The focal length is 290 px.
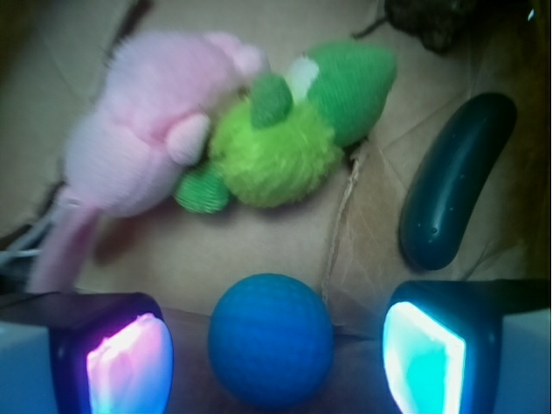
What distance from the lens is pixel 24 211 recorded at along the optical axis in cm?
11.4

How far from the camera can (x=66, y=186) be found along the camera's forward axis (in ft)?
0.268

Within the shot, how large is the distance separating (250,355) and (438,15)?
135 mm

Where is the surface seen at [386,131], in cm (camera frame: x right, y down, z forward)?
(5.0, -3.2, 11.1)

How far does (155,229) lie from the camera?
113 mm

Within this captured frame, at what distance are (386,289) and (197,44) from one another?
105mm

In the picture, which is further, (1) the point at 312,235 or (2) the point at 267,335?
(1) the point at 312,235

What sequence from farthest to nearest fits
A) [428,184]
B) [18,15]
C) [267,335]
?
1. [18,15]
2. [428,184]
3. [267,335]

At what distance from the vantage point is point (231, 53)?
0.292 ft

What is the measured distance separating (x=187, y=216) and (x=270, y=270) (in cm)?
3.9

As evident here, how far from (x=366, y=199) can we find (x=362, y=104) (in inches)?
1.67

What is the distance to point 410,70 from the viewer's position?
112 mm

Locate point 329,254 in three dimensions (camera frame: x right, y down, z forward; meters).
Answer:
(0.026, 0.016, 0.109)

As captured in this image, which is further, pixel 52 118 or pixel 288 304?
pixel 52 118

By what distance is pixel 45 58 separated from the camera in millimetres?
120

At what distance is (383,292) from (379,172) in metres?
0.046

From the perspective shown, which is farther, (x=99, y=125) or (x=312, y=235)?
(x=312, y=235)

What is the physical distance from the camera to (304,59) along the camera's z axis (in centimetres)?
8.2

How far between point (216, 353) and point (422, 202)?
0.274 ft

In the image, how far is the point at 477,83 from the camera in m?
0.107

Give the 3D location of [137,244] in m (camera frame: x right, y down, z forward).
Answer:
(-0.050, 0.013, 0.113)

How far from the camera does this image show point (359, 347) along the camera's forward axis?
0.106 m

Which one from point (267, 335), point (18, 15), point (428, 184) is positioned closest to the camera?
point (267, 335)
